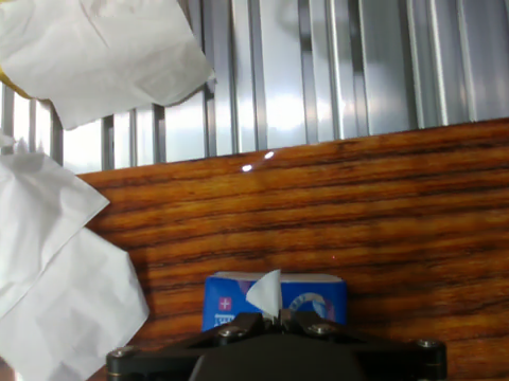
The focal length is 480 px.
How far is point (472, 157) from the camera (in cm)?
36.3
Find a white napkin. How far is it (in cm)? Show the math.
Location: (104, 56)
Endpoints: (5, 73), (188, 27)
Apparent span = √((188 − 5)² + (73 − 27)²) = 189 px
Physical span ≈ 12.9 cm
Distance = focal length × physical span ÷ apparent span = 480 × 12.9 ÷ 189 = 32.8 cm
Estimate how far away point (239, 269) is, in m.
0.36
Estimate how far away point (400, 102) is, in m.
0.37
